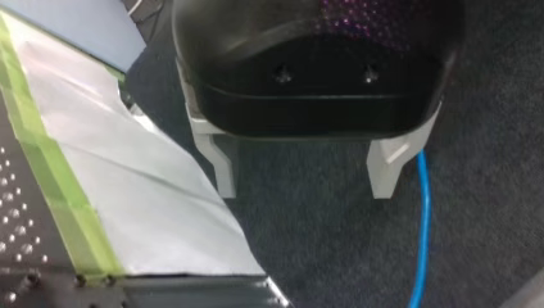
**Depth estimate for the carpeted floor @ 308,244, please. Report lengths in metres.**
Looks like 0.604 metres.

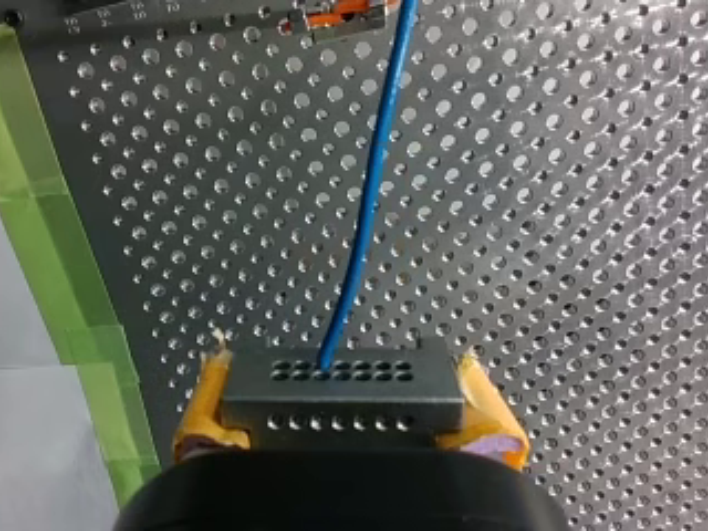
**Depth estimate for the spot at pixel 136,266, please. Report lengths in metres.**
Looks like 0.430 metres.

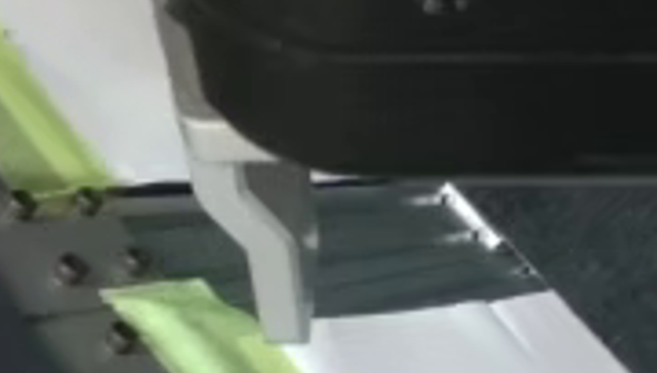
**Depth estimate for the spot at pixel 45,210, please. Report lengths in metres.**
Looks like 0.389 metres.

